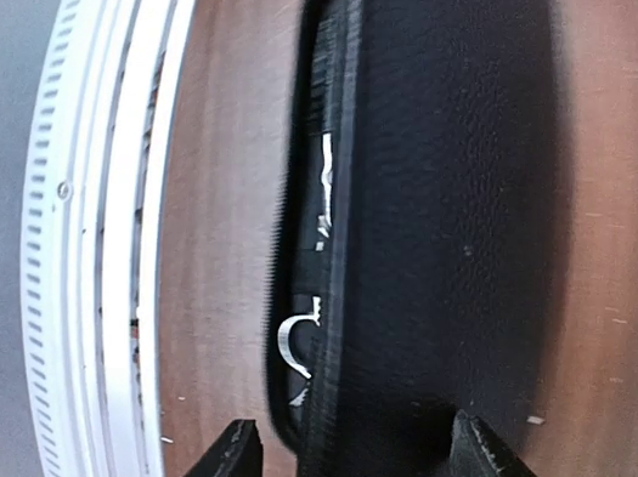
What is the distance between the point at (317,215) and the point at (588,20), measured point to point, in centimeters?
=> Roughly 15.0 centimeters.
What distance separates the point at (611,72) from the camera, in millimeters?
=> Roughly 133 millimeters.
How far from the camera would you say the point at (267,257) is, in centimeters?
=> Roughly 18.2 centimeters.
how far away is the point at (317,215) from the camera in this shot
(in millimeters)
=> Roughly 174 millimeters.
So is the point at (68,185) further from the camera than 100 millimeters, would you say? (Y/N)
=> Y.
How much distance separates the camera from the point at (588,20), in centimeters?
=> Roughly 13.4 centimeters.
